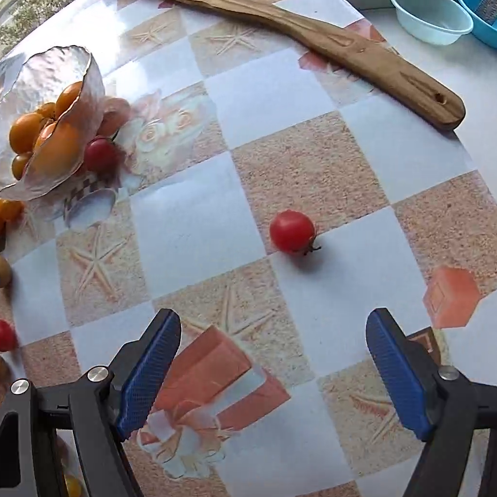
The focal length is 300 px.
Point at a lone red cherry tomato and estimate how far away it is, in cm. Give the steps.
Position in the image: (292, 231)
Edge pixels: (287, 209), (298, 256)
Span in the image = √((298 - 287)² + (256 - 209)²) = 48 px
Real span ≈ 2.1 cm
Depth = focal length × real span / span in the image = 300 × 2.1 / 48 = 13.1 cm
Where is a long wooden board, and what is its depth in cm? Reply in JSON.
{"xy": [280, 27], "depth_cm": 17.0}
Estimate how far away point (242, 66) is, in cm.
17.5
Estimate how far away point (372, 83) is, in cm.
15.7
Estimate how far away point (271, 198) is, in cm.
15.0
